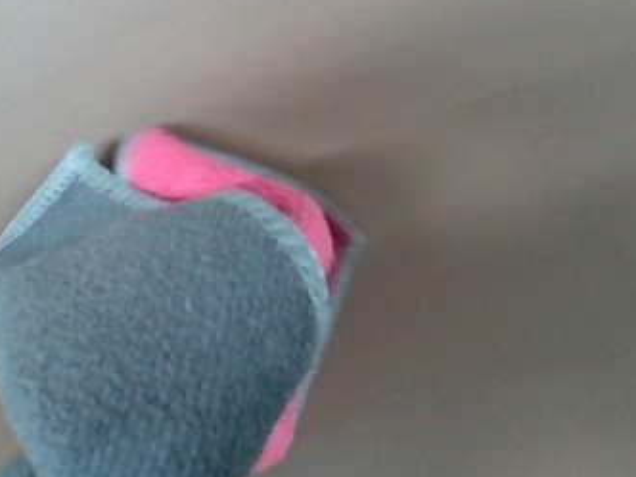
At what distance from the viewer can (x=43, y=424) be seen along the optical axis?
0.12m

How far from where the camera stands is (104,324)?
0.12 meters

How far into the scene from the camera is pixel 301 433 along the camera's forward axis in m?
0.23

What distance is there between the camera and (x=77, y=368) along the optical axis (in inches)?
4.68

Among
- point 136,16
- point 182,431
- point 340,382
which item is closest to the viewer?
point 182,431

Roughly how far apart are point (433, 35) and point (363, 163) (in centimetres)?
3.8

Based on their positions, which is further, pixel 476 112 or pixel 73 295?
pixel 476 112

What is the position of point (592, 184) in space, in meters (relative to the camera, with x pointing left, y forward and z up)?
(-0.075, 0.213, 0.015)

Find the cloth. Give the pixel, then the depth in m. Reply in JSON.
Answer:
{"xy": [165, 355], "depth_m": 0.122}

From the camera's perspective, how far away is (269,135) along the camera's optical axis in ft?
0.66

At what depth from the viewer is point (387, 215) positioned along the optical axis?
0.21 meters

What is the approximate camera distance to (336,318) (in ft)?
0.72

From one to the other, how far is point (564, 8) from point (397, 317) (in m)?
0.10

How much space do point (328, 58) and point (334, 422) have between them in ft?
0.35

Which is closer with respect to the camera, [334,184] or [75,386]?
[75,386]

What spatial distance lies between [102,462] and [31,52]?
4.90 inches

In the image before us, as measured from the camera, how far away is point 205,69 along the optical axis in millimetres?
196

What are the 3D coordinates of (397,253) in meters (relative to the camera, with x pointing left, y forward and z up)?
(-0.022, 0.214, -0.004)
